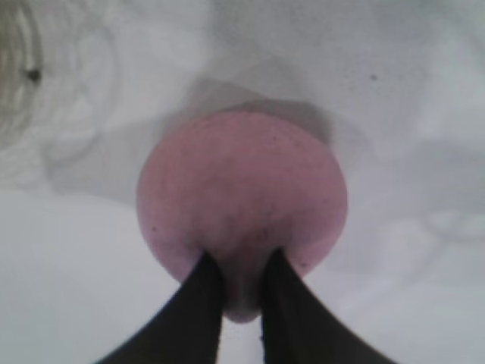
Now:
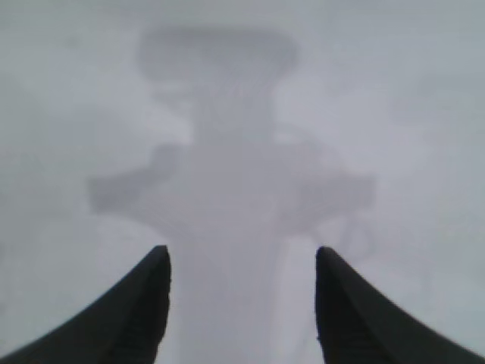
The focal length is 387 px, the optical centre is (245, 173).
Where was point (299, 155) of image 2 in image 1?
out of view
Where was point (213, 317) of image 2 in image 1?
[429, 118]
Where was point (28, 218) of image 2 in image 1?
out of view
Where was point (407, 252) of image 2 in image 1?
out of view
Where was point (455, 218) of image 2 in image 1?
out of view
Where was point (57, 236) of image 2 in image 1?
out of view
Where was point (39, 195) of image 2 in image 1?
out of view
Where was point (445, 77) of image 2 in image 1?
out of view
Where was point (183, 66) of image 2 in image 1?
out of view
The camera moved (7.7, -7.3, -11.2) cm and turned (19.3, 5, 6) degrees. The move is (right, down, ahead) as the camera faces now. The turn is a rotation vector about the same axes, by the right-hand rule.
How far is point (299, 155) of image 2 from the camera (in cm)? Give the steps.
Match in image 1: out of view, so can't triangulate
Depth by eye ~ 24.5 cm
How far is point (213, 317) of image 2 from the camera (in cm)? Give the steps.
Match in image 1: (429, 118)
Lens distortion: small
Corrected for the turn = (429, 118) rotated by (-19.3, -5, -6) degrees = (390, 232)
Shift in x = 390 - 213 = 177 px
Pixels from centre = 390 - 245 = 145 px
Depth = (focal length * move right - pixels from centre * move ahead) / shift = (387 * 7.7 - 145 * (-11.2)) / 177 = (2979.9 - (-1624)) / 177 = 4603.9 / 177 = 26.0 cm
